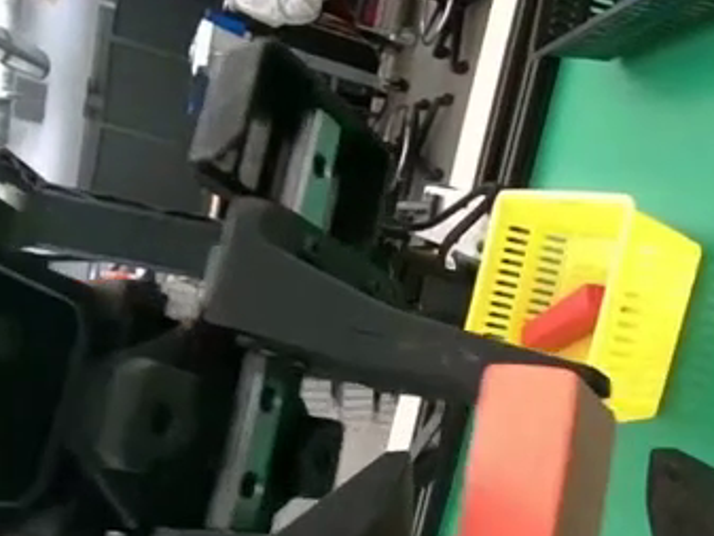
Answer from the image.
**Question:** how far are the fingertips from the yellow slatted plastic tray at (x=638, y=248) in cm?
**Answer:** 22.6 centimeters

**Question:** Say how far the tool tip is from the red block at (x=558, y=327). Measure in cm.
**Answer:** 30.5 centimeters

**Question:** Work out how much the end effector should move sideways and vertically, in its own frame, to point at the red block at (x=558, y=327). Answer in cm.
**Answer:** 4.6 centimeters to the right / 6.9 centimeters down

